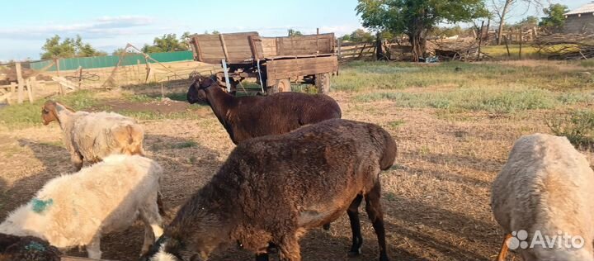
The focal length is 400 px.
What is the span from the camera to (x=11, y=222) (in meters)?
4.09

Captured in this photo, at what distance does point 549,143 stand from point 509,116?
769 cm

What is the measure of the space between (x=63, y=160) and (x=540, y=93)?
50.0 ft

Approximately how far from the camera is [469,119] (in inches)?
442

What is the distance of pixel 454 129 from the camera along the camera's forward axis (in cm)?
1016

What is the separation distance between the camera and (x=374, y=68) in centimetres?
2889

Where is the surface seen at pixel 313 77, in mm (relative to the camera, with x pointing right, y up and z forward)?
(677, 2240, 16656)

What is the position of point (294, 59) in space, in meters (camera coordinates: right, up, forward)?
(-0.08, 2.72, 15.06)

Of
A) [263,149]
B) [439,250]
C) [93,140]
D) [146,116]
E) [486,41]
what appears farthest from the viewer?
[486,41]

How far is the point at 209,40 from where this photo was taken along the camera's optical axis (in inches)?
602

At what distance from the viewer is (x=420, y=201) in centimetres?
612

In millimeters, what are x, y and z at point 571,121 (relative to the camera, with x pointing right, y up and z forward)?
(6693, 231, 9656)

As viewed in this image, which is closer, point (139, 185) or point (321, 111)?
point (139, 185)

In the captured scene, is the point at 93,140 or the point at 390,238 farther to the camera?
the point at 93,140

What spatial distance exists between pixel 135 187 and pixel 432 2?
3433 cm

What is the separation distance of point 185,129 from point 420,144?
23.0 feet

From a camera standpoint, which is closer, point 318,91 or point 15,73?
point 318,91

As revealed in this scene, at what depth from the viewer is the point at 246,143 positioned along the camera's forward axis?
3.82 m

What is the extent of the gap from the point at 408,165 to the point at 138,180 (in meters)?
4.99

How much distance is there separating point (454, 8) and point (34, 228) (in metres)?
36.1

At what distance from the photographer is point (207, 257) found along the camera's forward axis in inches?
135

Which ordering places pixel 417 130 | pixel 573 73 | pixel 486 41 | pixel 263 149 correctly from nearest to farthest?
pixel 263 149 → pixel 417 130 → pixel 573 73 → pixel 486 41

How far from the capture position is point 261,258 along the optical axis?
421cm
